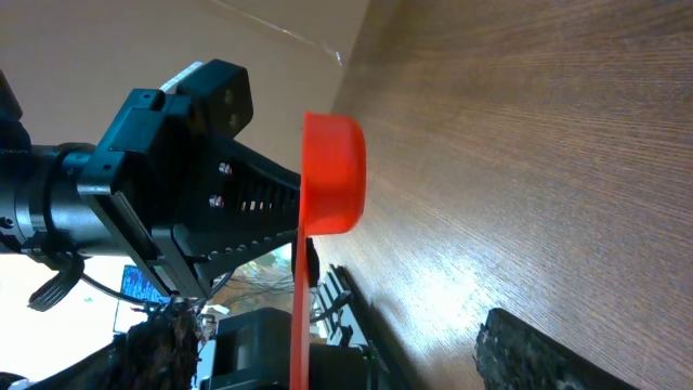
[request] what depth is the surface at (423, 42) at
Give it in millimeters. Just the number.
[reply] 487
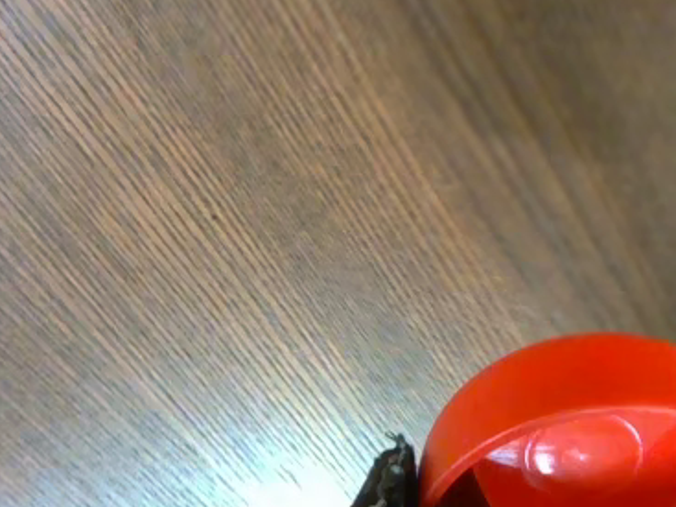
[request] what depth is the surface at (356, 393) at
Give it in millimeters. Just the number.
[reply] 167
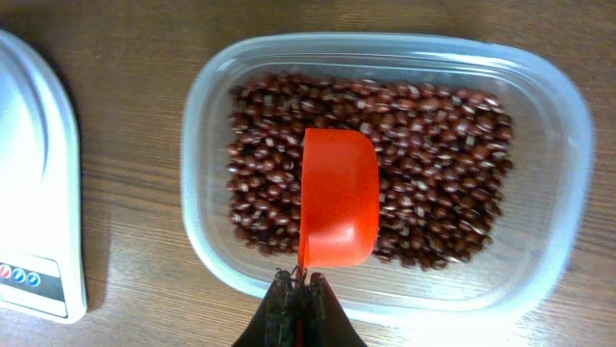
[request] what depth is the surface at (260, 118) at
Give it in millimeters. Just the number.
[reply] 152
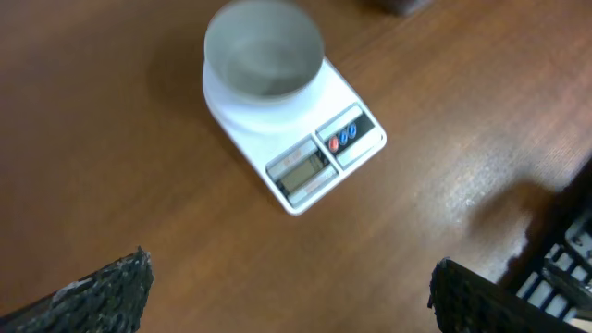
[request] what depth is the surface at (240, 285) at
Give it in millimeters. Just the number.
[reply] 319
